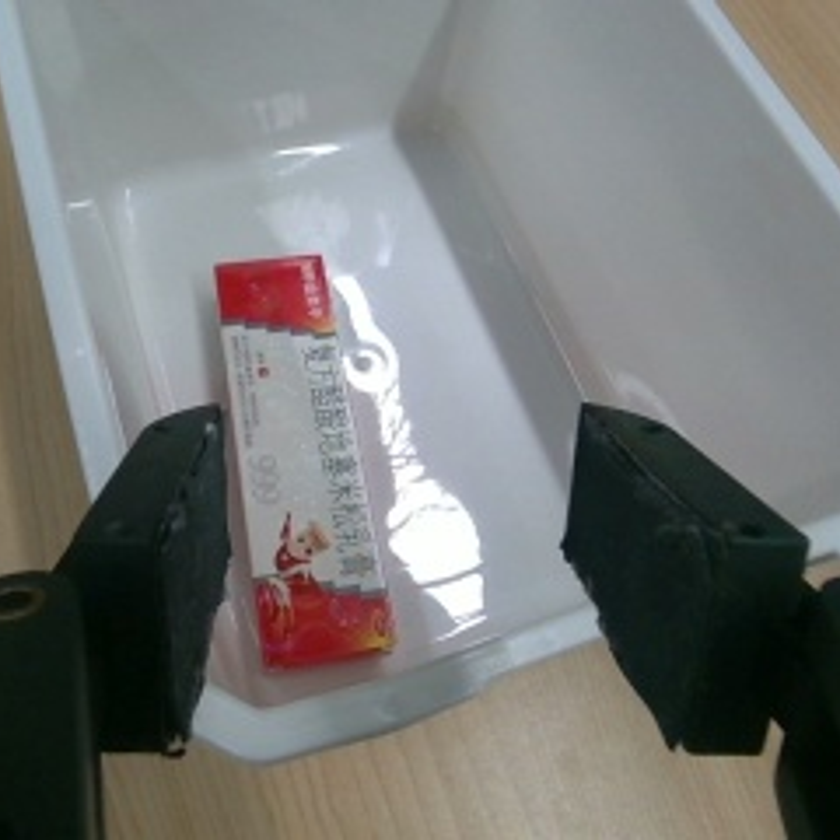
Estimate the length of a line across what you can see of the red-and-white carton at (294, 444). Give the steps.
True size ≈ 14.0 cm
Edges: (264, 260), (331, 664)
Size in pixels = sqrt((331 - 264)^2 + (664 - 260)^2) = 410 px
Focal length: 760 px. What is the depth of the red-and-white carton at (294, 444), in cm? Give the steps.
Depth = focal length * true size / size in pixels = 760 * 14.0 / 410 = 26.0 cm
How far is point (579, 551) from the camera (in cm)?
9.9
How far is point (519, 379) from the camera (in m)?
0.29
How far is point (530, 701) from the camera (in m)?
0.25
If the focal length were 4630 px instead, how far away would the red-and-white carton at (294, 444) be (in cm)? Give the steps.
Depth = focal length * true size / size in pixels = 4630 * 14.0 / 410 = 158.1 cm
